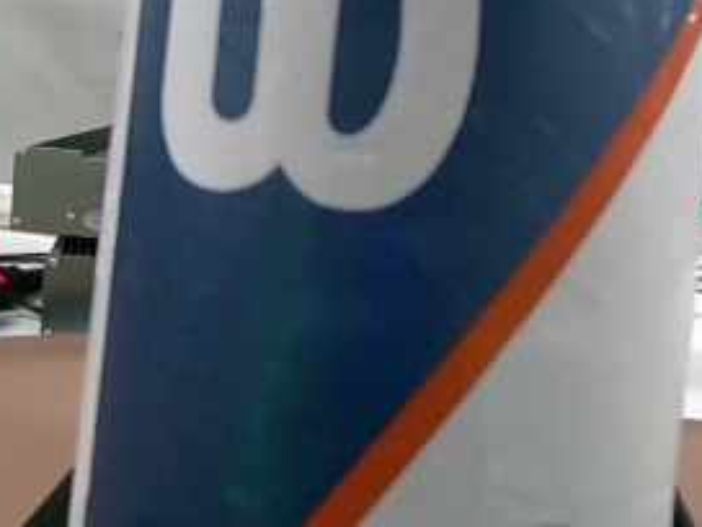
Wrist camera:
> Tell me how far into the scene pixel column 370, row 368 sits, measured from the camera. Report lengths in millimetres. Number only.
97
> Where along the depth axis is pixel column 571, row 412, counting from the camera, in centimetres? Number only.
10.0
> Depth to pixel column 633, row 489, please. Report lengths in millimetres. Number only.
107
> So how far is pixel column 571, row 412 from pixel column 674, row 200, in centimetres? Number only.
2.5
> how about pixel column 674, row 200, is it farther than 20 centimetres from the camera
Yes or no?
No.
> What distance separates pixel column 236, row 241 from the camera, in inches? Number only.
3.9
